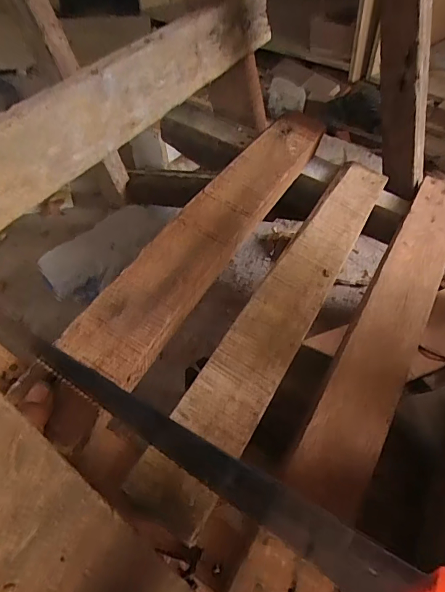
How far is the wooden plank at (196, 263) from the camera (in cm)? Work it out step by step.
Edge pixels: (292, 114), (93, 369)
True size ≈ 31.2 cm
Size in pixels = √((292 − 93)² + (369 − 114)²) = 323 px
Focal length ≈ 430 px
Depth = focal length × true size / size in pixels = 430 × 31.2 / 323 = 41.5 cm
